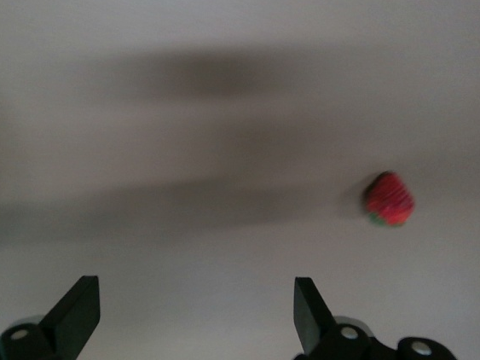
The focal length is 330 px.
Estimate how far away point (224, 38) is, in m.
0.21
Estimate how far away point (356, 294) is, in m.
0.30
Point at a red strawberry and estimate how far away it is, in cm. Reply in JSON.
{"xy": [389, 200], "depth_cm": 23.8}
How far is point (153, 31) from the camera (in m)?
0.20
